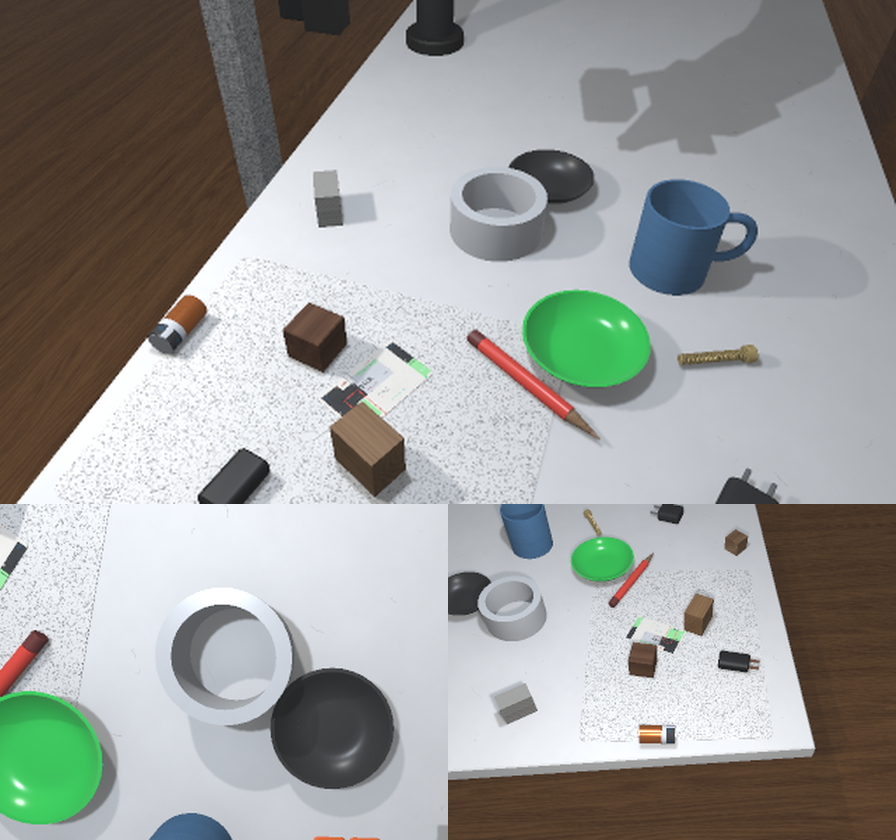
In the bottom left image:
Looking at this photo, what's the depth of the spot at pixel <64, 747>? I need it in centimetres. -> 39.6 cm
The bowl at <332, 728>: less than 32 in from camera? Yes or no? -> Yes
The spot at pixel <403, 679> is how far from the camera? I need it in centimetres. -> 33.5 cm
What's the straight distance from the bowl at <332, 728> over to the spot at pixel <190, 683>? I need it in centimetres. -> 12.0 cm
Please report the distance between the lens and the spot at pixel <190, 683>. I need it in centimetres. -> 34.9 cm
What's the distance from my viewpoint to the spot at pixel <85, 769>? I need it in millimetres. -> 393 mm
